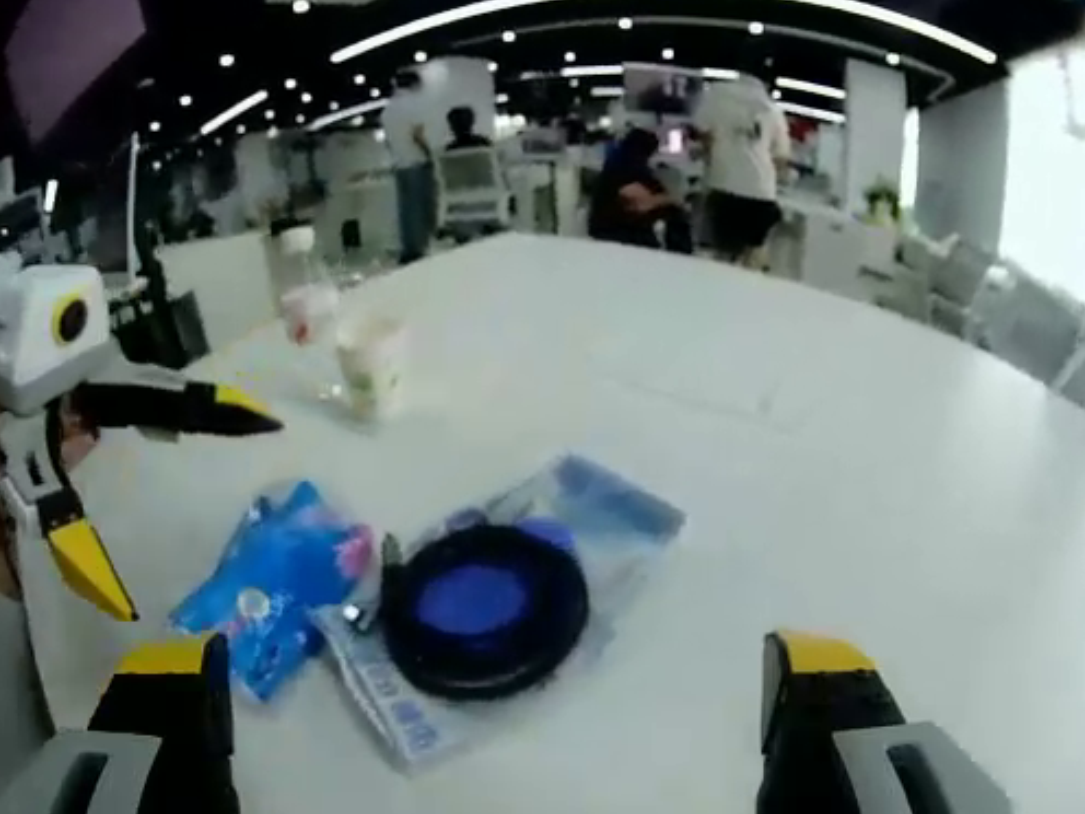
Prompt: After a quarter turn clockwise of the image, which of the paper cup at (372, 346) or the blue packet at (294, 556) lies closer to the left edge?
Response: the blue packet

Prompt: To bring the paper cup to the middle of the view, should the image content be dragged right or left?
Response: right

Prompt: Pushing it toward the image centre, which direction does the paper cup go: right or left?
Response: right

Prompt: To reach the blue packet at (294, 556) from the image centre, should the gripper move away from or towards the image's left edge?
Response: towards

